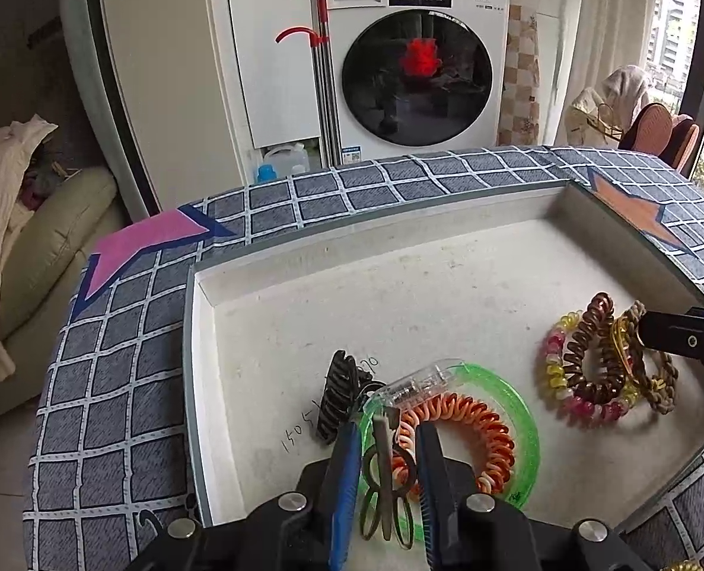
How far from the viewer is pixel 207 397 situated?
0.162 metres

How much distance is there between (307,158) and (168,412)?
3.836 ft

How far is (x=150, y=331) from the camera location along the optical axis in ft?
0.737

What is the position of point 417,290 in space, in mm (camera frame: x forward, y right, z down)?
(218, 40, 3)

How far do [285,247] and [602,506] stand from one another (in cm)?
22.2

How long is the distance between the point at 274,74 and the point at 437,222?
1.043 metres

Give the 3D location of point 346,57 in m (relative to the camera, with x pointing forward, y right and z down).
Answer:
(0.969, -0.036, -0.705)

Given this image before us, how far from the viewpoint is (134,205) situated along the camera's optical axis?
906 mm

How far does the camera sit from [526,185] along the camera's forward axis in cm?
24.8

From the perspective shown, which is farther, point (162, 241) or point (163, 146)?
point (163, 146)

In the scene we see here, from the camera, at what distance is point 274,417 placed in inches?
6.56

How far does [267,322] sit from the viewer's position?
8.40 inches

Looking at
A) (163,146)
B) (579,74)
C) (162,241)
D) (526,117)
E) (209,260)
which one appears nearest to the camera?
(209,260)

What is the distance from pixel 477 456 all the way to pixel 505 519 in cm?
8.2

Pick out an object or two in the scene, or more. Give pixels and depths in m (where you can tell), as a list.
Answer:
- shallow beige tray (446, 266): 0.232 m
- green bangle (523, 438)
- clear clip (422, 382)
- bronze metal hair clip (384, 491): 0.113 m
- washing machine (416, 53): 0.976 m
- orange coil tie (470, 426)

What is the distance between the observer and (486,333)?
0.189 metres

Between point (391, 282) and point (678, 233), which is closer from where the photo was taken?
point (391, 282)

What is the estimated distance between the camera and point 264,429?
0.162m
